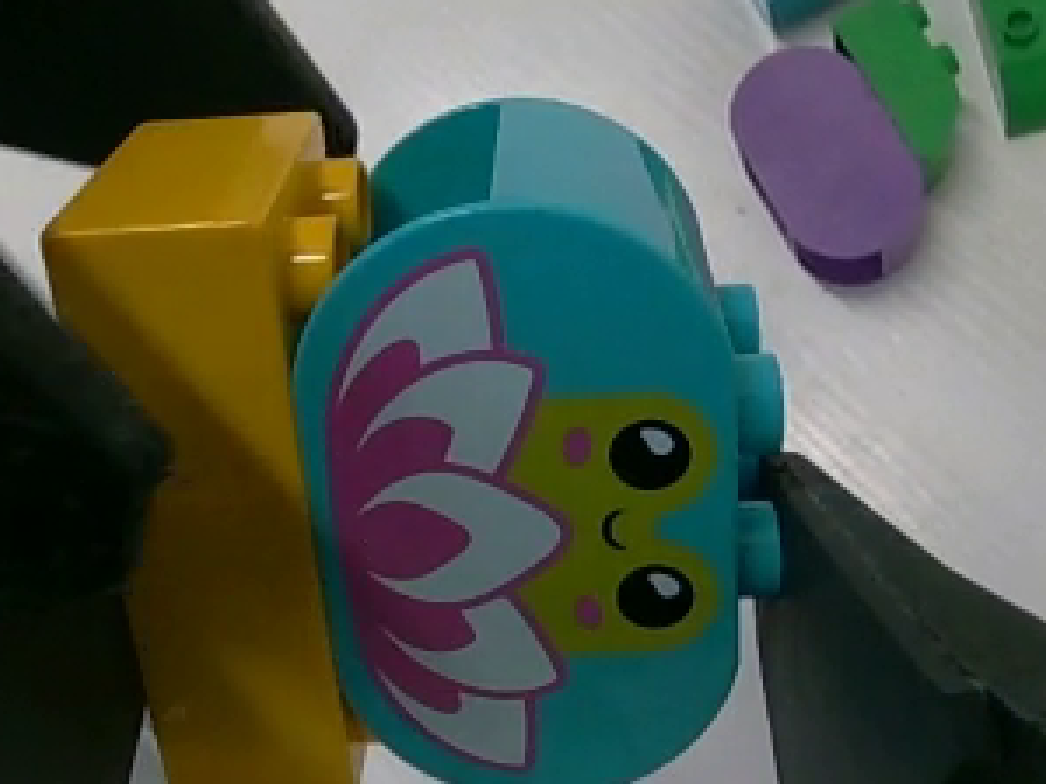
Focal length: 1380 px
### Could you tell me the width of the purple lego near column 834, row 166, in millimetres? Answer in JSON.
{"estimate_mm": 39}

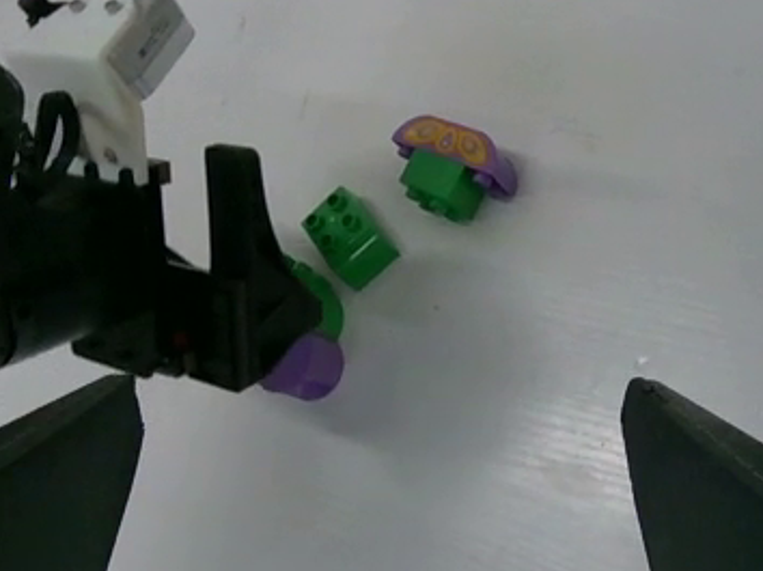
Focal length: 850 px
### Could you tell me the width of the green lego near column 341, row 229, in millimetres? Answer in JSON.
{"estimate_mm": 33}

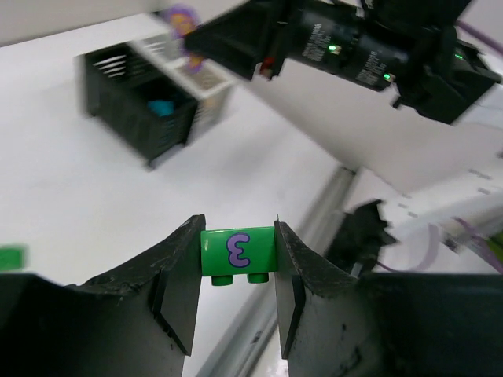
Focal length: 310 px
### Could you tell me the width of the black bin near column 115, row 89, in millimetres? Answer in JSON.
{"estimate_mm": 141}

